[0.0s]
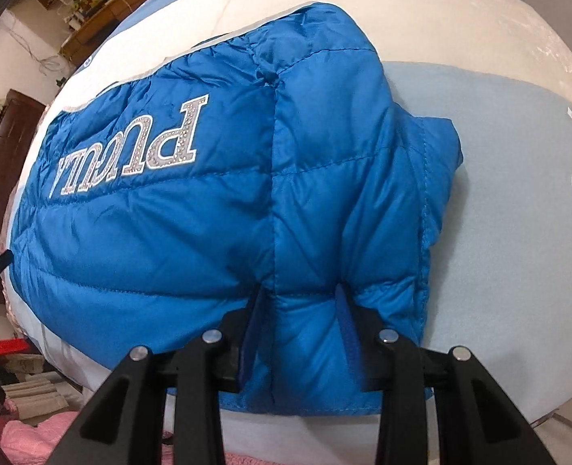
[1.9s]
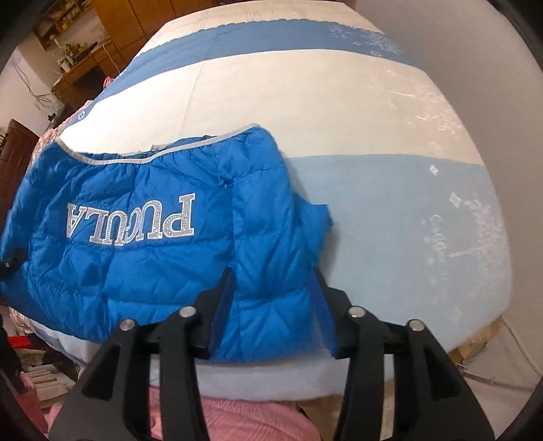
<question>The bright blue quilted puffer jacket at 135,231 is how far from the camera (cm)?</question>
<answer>about 22.2 centimetres</answer>
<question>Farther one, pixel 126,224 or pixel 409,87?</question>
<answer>pixel 409,87</answer>
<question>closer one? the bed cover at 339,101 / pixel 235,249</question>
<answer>pixel 235,249</answer>
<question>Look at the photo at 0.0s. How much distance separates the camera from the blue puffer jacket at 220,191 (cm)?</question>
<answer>about 13.4 centimetres</answer>
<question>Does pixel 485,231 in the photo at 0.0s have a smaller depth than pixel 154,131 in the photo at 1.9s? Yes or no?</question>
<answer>yes</answer>
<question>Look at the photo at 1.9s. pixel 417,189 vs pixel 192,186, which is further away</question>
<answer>pixel 417,189</answer>
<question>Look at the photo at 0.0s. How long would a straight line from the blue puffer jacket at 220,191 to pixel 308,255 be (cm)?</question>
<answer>about 5.9 centimetres</answer>
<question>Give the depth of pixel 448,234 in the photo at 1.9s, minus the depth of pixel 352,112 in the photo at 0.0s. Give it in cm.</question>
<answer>14.0 centimetres</answer>
